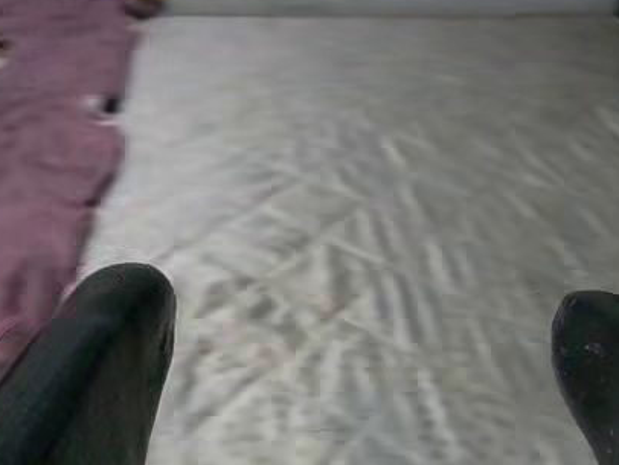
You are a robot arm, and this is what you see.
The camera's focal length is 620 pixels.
1. Less than 4 in between the lens and the point at (23,355)? Write 1 for yes and 0 for no.
1
2. Check if the point at (76,307) is closer to camera than the point at (165,95). Write 1 for yes and 0 for no.
1
3. Distance, the point at (432,160) to the point at (262,389) (inches)?
18.0
4. please estimate depth for the point at (34,80)
(Unit: inches)
38.8
5. Could you estimate how far the point at (432,160) is from the camera (inches)?
33.3
6. Need depth of the point at (262,389) from the camera. (Unit: inches)
19.9
